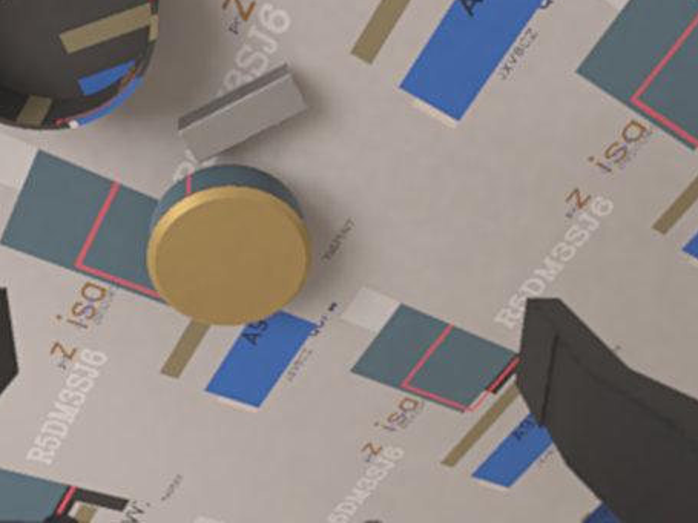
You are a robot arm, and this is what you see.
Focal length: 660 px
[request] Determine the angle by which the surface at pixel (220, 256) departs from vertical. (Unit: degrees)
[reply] 90
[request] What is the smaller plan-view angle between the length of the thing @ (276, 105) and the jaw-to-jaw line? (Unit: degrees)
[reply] 26
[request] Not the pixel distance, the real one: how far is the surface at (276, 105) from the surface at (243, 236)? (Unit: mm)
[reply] 67
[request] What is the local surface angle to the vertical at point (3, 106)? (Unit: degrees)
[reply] 1
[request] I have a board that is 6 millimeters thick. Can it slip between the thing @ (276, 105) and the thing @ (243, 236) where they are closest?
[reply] Yes
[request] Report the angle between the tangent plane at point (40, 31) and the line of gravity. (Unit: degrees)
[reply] 90
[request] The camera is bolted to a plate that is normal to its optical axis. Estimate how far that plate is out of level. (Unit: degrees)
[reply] 34
